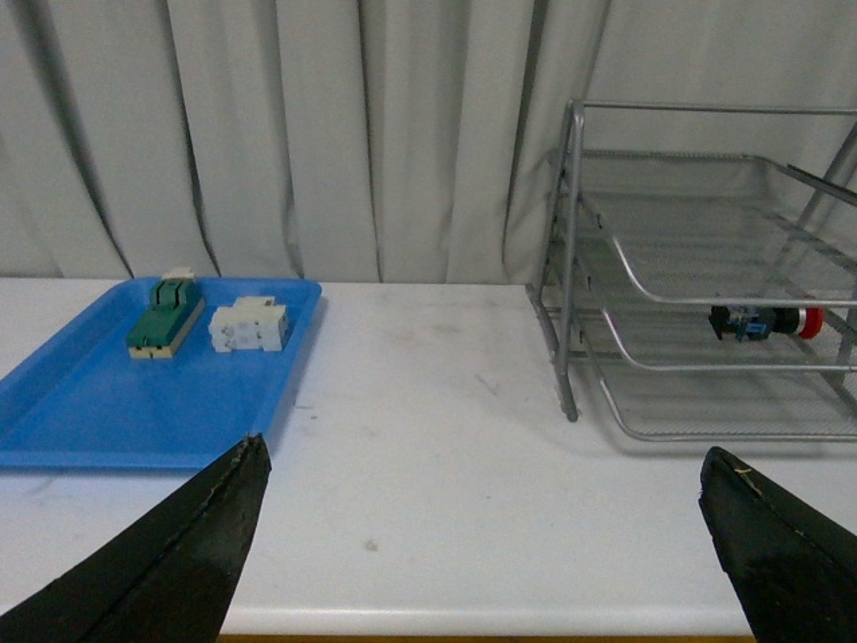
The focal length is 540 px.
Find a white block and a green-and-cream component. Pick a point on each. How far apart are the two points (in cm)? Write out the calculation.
White block: at (251, 327), depth: about 59.1 cm
Green-and-cream component: at (164, 318), depth: about 61.1 cm
Difference in the image plane: about 10.8 cm
Depth difference = 61.1 - 59.1 = 2.0 cm
Total distance = sqrt(difference in the image plane^2 + depth difference^2) = sqrt(10.8^2 + 2.0^2) = 11.0 cm
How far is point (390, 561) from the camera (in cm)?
37.3
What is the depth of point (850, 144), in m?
0.604
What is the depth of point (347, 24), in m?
0.558
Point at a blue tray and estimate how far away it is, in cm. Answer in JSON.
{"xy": [81, 402], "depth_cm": 52.5}
